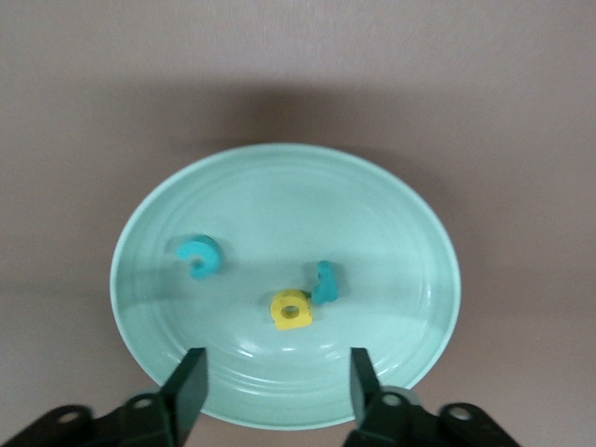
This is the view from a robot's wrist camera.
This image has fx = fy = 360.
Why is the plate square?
It isn't square; it's round.
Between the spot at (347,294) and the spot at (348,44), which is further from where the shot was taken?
the spot at (347,294)
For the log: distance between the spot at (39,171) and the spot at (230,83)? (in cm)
11.8 cm
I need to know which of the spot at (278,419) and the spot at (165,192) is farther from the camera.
the spot at (278,419)
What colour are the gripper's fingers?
Black.
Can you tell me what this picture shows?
A robot gripper is poised over a plate holding a few small, colourful pieces, all on a plain surface.
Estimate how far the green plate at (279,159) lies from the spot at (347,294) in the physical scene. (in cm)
9.7 cm
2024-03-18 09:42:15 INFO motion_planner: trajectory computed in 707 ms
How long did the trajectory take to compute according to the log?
The trajectory took 707 ms to compute.
